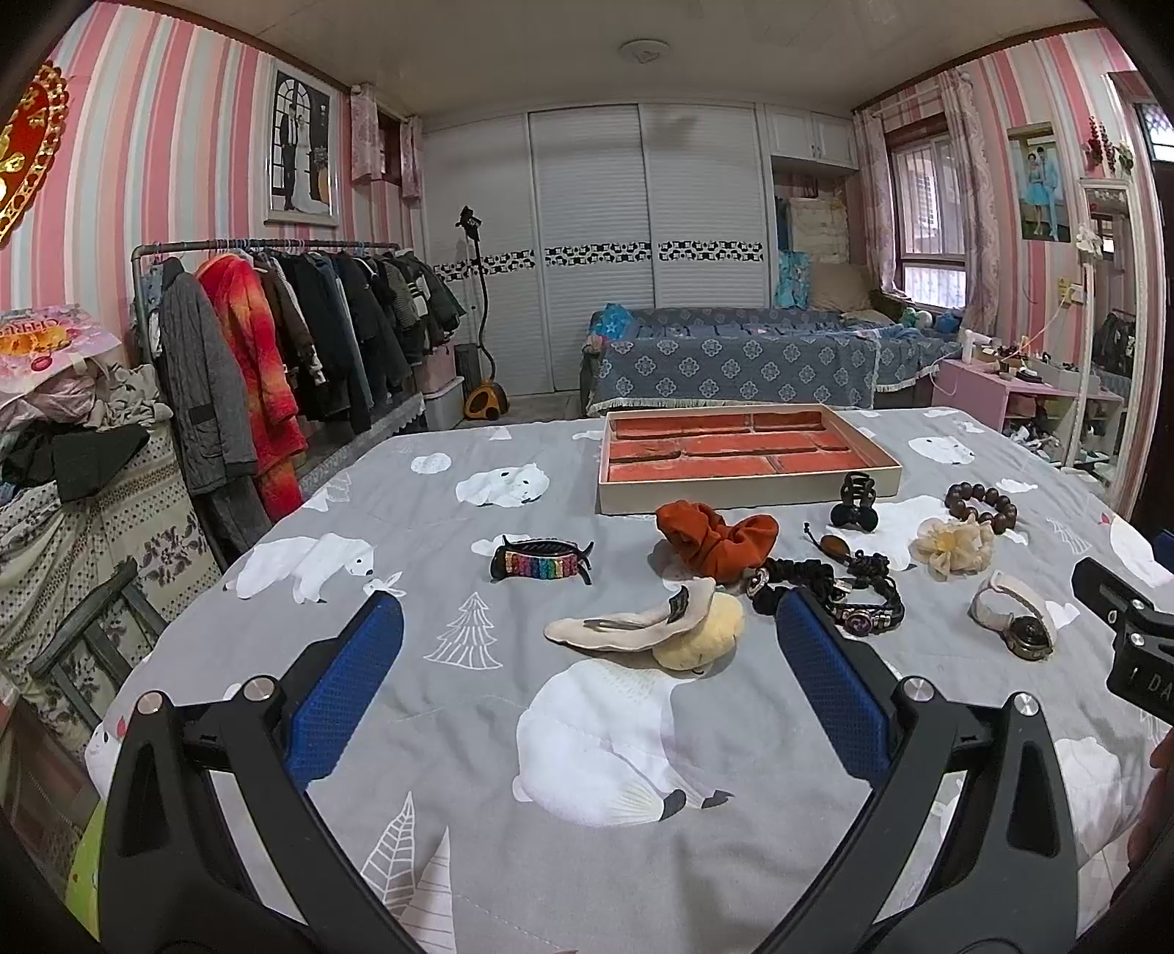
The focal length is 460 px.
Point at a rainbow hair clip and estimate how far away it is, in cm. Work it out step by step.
Location: (541, 563)
Edges: (490, 558), (590, 565)
Apparent size = sqrt((590 - 490)^2 + (565 - 558)^2) = 100 px
Physical size: about 8.2 cm
Depth = focal length * physical size / apparent size = 460 * 8.2 / 100 = 37.7 cm
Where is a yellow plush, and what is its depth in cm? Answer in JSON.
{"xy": [713, 634], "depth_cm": 24.0}
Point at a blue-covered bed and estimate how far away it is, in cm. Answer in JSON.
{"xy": [734, 360], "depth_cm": 175.2}
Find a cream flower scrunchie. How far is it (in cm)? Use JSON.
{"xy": [951, 547], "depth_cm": 28.5}
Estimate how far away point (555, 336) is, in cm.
368.3
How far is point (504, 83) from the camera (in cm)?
250.6
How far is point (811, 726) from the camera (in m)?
0.196
